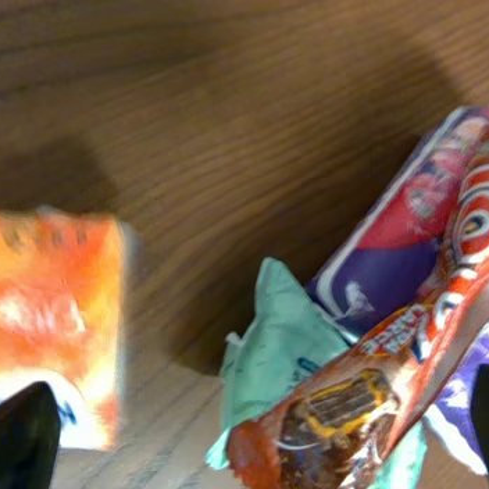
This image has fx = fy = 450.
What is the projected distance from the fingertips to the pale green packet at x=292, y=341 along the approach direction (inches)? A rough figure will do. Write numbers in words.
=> three inches
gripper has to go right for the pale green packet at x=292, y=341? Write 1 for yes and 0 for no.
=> 1
